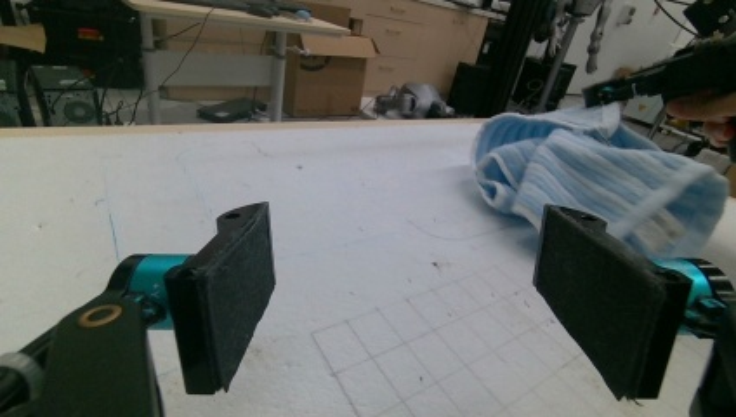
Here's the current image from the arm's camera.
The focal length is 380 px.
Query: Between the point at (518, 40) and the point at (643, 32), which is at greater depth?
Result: The point at (643, 32)
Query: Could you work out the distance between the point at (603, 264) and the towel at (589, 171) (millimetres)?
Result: 237 millimeters
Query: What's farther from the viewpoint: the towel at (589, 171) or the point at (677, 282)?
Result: The towel at (589, 171)
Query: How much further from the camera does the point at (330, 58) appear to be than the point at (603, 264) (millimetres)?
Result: 2163 millimeters
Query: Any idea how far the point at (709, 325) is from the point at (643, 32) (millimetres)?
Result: 4872 millimeters
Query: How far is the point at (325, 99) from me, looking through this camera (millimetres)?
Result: 2375 millimeters
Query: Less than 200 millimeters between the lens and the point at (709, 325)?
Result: Yes
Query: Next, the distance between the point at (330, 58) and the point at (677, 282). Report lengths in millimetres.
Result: 2372 millimeters
